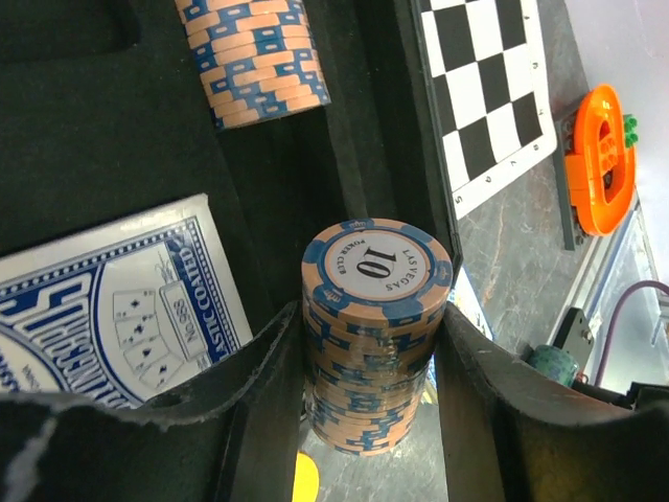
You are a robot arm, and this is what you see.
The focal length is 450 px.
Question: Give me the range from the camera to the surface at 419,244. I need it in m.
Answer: 0.125 m

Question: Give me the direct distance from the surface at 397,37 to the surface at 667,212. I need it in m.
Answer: 0.524 m

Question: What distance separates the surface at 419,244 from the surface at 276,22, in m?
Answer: 0.074 m

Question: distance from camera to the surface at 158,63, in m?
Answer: 0.126 m

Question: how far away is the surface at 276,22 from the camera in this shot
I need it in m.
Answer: 0.128 m

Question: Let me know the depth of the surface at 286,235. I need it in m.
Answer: 0.176 m

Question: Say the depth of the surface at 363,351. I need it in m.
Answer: 0.113 m

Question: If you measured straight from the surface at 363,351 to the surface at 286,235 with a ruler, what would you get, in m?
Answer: 0.074 m

